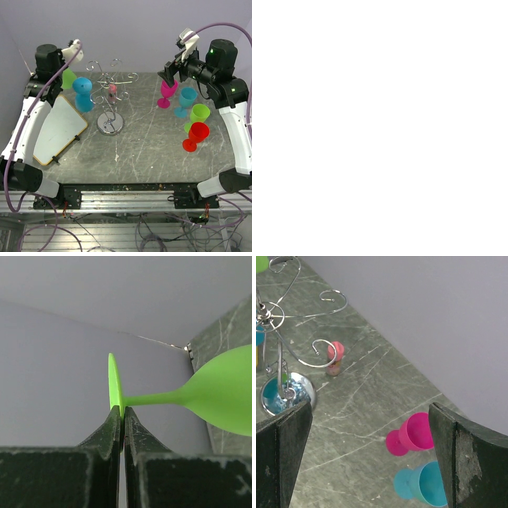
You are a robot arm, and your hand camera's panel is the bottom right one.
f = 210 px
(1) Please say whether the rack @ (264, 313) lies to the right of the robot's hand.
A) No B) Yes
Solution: A
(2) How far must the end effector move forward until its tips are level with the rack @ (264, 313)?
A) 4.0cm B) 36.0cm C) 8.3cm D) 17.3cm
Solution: D
